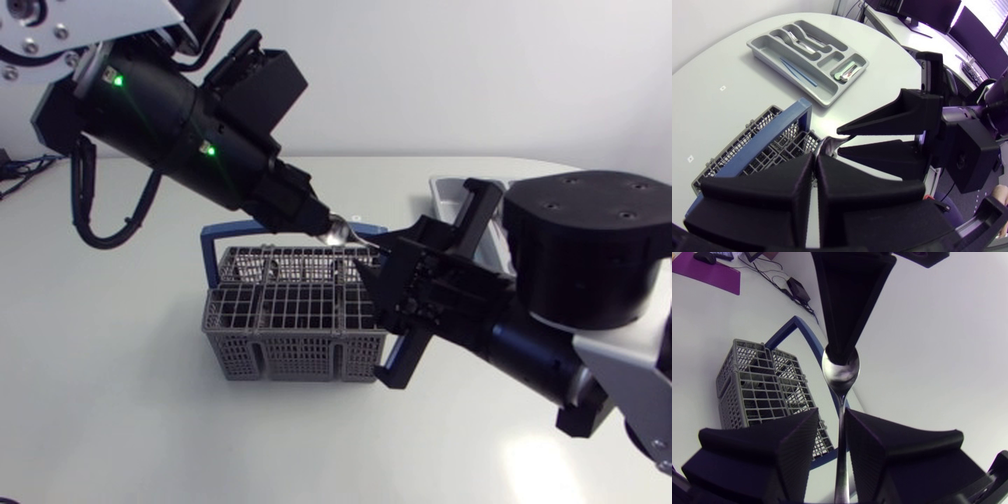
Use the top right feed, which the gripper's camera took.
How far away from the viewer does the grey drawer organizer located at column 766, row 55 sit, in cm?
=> 40.5 centimetres
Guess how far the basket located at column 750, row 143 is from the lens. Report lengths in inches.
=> 5.4 inches
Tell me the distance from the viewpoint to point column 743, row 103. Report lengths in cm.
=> 37.5 centimetres
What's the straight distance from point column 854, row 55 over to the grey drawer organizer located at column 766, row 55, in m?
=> 0.322 metres
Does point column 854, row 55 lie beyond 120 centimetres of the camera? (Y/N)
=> N
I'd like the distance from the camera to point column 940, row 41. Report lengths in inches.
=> 48.1 inches
